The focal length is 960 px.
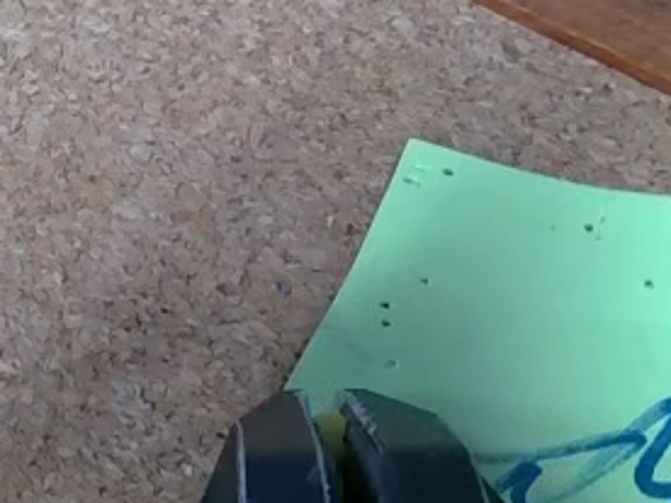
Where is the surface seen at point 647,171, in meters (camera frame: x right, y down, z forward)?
(0.042, -0.010, 0.140)

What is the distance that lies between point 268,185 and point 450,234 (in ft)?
0.084

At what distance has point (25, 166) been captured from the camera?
0.135 m

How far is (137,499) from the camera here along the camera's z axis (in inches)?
4.11

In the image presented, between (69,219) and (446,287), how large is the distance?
5.1 centimetres

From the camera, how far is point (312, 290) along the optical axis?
12.4cm

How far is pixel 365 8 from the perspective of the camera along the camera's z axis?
159mm

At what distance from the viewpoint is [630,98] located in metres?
0.149

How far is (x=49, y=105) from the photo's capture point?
0.467 feet

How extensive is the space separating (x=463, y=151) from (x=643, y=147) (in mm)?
25

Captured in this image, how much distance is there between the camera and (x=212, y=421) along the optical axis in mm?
111

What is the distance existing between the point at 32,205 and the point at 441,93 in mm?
62

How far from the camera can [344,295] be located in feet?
0.406

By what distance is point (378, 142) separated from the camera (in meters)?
0.141

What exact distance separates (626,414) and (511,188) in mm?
36

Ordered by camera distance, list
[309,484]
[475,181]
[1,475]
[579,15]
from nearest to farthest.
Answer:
[309,484] → [1,475] → [475,181] → [579,15]

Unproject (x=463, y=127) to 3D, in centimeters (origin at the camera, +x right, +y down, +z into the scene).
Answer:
(1.8, -1.7, 14.4)

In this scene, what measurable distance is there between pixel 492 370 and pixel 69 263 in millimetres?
56

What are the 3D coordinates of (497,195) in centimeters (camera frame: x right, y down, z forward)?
(2.1, -0.7, 13.5)

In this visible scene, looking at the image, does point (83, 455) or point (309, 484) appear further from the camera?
point (83, 455)

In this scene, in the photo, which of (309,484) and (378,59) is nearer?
(309,484)

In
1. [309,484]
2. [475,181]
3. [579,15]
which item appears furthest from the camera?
[579,15]

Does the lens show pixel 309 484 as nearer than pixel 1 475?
Yes
